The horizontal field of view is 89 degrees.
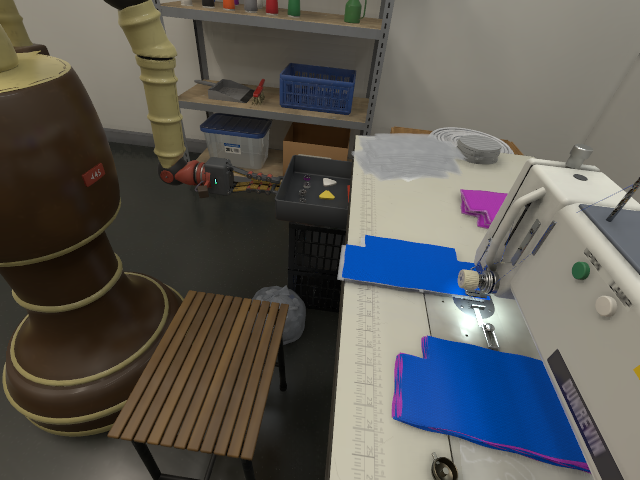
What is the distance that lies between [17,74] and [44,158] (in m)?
0.151

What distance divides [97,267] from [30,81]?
460 mm

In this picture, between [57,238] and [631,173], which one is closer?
[57,238]

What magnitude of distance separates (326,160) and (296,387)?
0.784 m

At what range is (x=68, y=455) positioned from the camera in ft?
3.100

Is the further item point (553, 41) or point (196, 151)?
point (196, 151)

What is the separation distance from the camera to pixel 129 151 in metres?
2.390

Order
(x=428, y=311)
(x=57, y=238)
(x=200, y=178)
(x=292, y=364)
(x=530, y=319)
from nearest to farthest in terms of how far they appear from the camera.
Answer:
(x=530, y=319)
(x=428, y=311)
(x=57, y=238)
(x=200, y=178)
(x=292, y=364)

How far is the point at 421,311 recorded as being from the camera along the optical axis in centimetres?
48.4

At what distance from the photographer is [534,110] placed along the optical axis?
202.5 centimetres

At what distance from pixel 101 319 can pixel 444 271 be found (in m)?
0.919

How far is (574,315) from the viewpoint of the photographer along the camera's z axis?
10.64 inches

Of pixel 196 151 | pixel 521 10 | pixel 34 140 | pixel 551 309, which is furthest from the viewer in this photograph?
pixel 196 151

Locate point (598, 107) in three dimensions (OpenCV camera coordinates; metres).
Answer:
(1.685, -0.802, 1.975)

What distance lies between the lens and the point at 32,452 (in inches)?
37.15

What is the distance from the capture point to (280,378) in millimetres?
1082

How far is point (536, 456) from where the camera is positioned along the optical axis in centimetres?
34.1

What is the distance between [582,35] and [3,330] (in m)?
3.033

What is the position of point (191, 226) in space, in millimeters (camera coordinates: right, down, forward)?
(-703, -74, 1786)

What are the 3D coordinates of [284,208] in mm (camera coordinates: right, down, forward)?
(-84, -75, 776)

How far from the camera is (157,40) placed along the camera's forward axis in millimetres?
680

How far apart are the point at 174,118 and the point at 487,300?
2.547 ft
